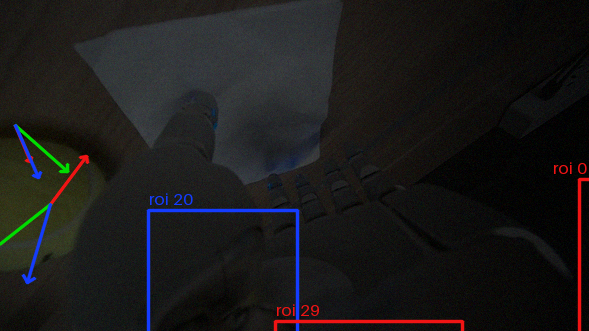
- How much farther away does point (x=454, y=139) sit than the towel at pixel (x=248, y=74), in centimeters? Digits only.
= 23.1
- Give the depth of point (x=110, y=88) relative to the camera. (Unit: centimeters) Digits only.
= 12.2
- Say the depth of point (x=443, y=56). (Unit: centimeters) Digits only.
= 21.4
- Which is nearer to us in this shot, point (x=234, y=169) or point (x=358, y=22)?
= point (x=358, y=22)
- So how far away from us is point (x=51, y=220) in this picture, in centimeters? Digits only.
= 10.0
